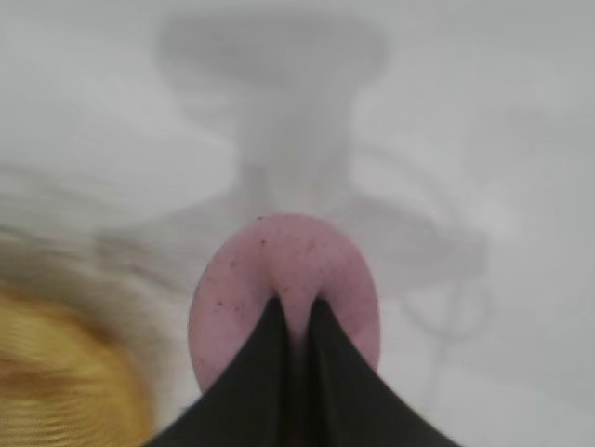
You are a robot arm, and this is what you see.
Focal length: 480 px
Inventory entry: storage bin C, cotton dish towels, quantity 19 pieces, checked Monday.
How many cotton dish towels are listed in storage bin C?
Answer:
19 pieces
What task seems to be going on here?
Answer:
Picking up or moving an object
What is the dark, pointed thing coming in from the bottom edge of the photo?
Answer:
The gripper's fingers
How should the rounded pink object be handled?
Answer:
Grip it gently around its sides
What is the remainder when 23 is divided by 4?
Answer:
The remainder is 3, because 4 times 5 is 20.
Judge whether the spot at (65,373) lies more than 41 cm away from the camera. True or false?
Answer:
False
